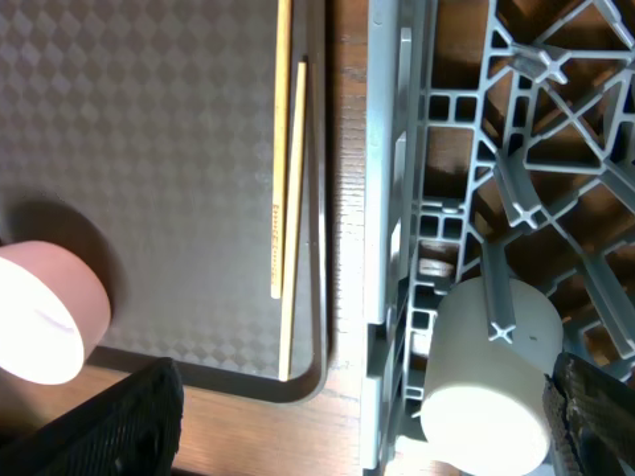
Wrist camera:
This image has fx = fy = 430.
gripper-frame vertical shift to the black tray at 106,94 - Up 4.0 centimetres.
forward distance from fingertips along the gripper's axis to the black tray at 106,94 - 21.9 centimetres.
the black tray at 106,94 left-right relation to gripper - Left.
